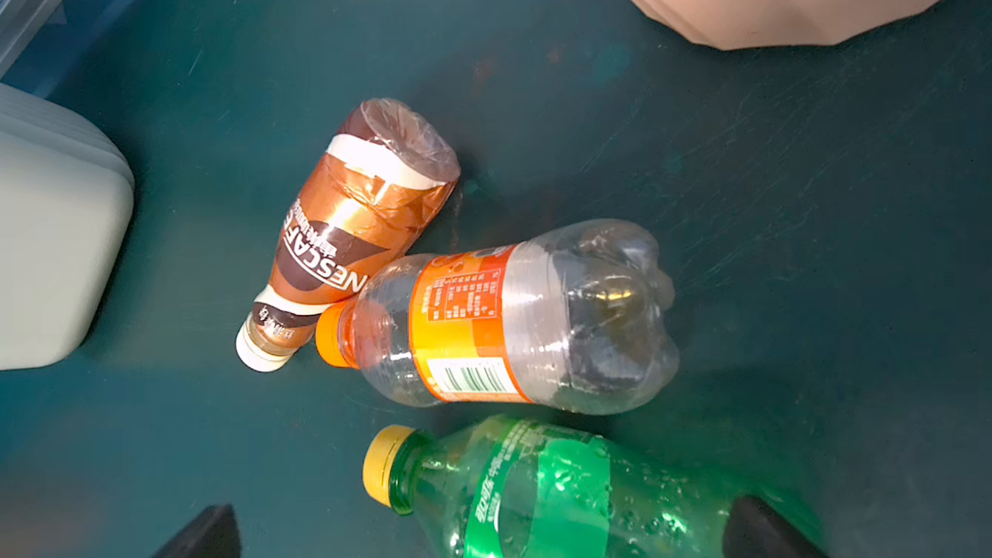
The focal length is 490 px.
(1) A robot reported the green bottle seen at 580,544 as the less distant object compared with the brown bottle seen at 352,224. Was that report accurate?
[A] yes [B] no
Solution: [A] yes
(2) Does moving the brown bottle seen at 352,224 a short way to the left in the image take it farther from the green bottle seen at 580,544?
[A] yes [B] no
Solution: [A] yes
(3) If the gripper were directly over the orange bottle seen at 502,323 but should be over the brown bottle seen at 352,224, which way should it shift to correct the error, left or right?
[A] left [B] right
Solution: [A] left
(4) Counting pixel rows from the top of the image, which of the brown bottle seen at 352,224 or the orange bottle seen at 502,323 has the higher row index?
[A] the brown bottle [B] the orange bottle
Solution: [B] the orange bottle
(5) In a depth map where nearer surfaces are rendered brighter, which of the brown bottle seen at 352,224 or the green bottle seen at 580,544 would appear darker?
[A] the green bottle [B] the brown bottle
Solution: [B] the brown bottle
